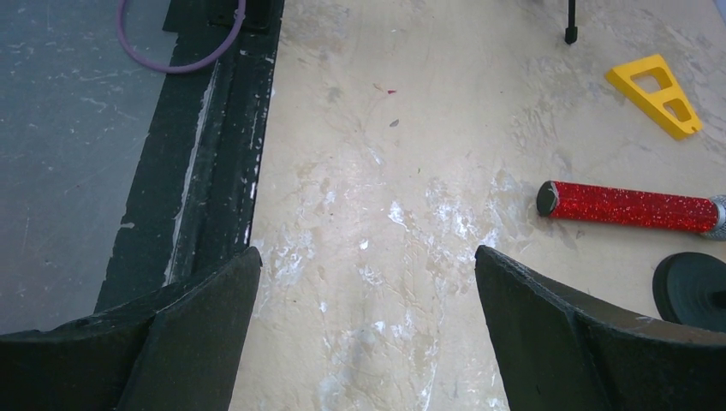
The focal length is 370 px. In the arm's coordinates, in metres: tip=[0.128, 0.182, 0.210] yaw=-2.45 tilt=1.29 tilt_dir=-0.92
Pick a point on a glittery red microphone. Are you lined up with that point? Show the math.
Glittery red microphone: pixel (575, 201)
Spot straight below the gripper: (332, 344)
Gap right in the picture: about 0.239 m
Gap up in the picture: about 0.136 m
Picture right, in the arm's axes = (cos(yaw), sin(yaw)) = (cos(-2.45), sin(-2.45)) = (-0.770, -0.638)
Picture up, in the arm's axes = (-sin(yaw), cos(yaw)) = (0.638, -0.770)
Move = gap right * picture right + gap up * picture up = 0.239 * (-0.770, -0.638) + 0.136 * (0.638, -0.770) = (-0.097, -0.257) m
Goal = tip + move = (0.128, 0.182) + (-0.097, -0.257) = (0.031, -0.075) m
Distance to move = sqrt((-0.097)^2 + (-0.257)^2) = 0.275 m
Lined up (within 0.02 m)? 0.275 >= 0.02, so no
